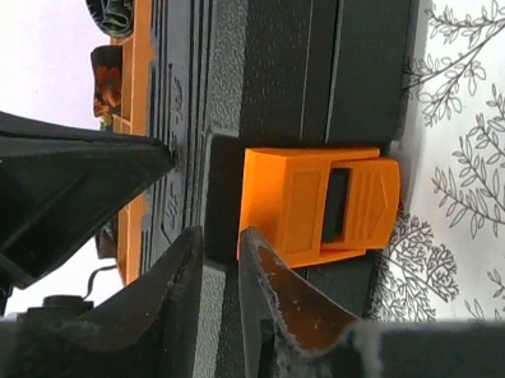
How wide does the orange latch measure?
Close to 2.0 in.
